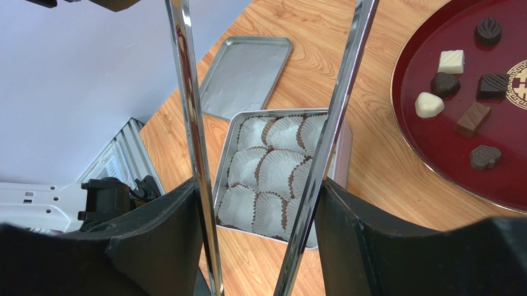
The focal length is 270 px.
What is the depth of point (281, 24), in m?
0.537
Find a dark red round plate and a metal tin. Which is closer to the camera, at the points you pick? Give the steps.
Dark red round plate: pixel (441, 146), depth ≈ 31.6 cm
Metal tin: pixel (236, 87), depth ≈ 53.4 cm
Compare the depths: 31.6 < 53.4
Closer to the camera: dark red round plate
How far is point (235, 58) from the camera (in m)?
0.570
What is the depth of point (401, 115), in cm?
34.7
